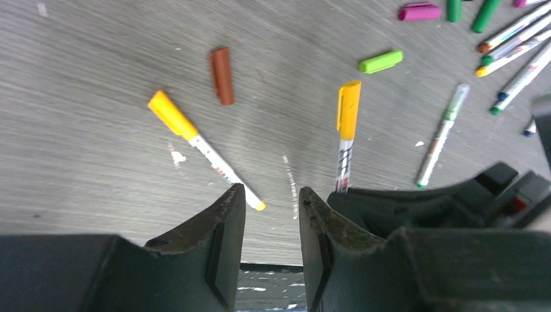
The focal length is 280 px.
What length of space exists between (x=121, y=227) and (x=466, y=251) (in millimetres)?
254

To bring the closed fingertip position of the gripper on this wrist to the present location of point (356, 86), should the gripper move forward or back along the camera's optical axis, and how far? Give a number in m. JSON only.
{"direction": "forward", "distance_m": 0.039}

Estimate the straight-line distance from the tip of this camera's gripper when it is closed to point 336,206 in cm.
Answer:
9.4

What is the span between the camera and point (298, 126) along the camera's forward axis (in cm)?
26.2

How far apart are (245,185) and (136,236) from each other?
10.4 cm

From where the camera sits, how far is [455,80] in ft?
1.057

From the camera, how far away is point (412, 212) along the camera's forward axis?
0.149 meters

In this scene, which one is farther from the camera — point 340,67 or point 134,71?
point 340,67

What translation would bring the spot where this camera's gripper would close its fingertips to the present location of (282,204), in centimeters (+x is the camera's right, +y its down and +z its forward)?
(1.0, 3.0, 14.2)

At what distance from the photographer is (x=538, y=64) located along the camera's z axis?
0.359 meters

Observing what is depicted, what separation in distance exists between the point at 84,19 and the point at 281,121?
0.156m

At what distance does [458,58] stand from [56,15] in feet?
1.194

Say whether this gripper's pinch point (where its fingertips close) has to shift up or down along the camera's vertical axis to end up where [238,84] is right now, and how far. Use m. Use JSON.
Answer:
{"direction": "up", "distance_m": 0.076}

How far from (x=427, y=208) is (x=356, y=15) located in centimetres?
18.0

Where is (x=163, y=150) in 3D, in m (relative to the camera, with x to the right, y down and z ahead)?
(-0.088, -0.006, 0.221)

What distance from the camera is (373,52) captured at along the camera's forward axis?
0.262m

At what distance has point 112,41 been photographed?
17.9cm

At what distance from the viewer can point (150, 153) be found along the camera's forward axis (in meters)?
0.217

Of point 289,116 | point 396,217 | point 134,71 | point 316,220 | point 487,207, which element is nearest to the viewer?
point 316,220

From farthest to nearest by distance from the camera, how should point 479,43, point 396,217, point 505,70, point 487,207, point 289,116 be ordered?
1. point 505,70
2. point 479,43
3. point 289,116
4. point 396,217
5. point 487,207

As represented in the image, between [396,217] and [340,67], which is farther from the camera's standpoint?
[340,67]

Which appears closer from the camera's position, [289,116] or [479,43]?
[289,116]

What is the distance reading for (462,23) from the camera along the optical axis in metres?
0.291

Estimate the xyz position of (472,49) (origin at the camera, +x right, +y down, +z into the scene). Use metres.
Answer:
(0.222, -0.122, 0.312)

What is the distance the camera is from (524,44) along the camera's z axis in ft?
1.104

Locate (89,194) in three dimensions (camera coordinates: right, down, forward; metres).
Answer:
(-0.141, 0.028, 0.212)

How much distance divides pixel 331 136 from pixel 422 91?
12.1 centimetres
